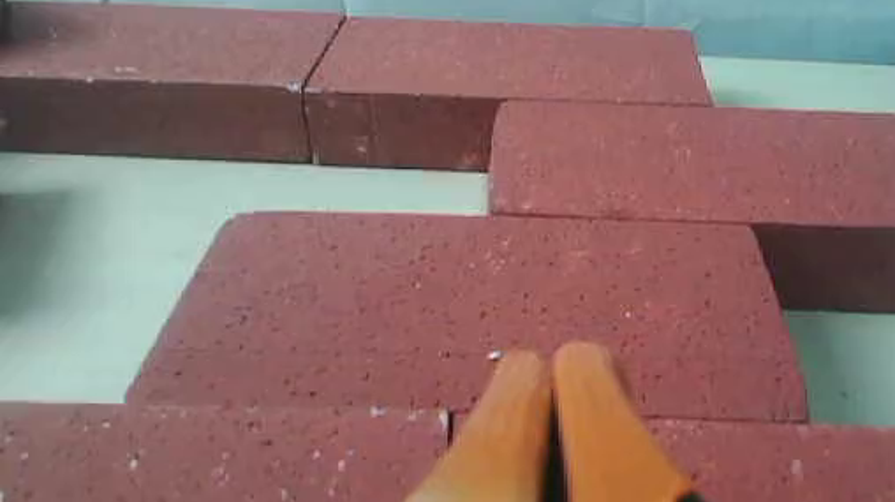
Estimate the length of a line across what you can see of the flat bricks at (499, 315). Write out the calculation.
Real size ≈ 23.7 cm
Endpoints: (178, 305), (785, 324)
Size in the image = √((785 − 178)² + (324 − 305)²) = 607 px
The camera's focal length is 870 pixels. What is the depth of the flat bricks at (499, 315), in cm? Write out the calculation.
Distance = focal length × real size / size in the image = 870 × 23.7 / 607 = 34.0 cm
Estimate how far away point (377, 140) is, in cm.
51.3
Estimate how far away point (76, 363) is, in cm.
37.8
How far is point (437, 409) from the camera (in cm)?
29.8
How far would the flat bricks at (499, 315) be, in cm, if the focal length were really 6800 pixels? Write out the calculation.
Distance = focal length × real size / size in the image = 6800 × 23.7 / 607 = 265.5 cm
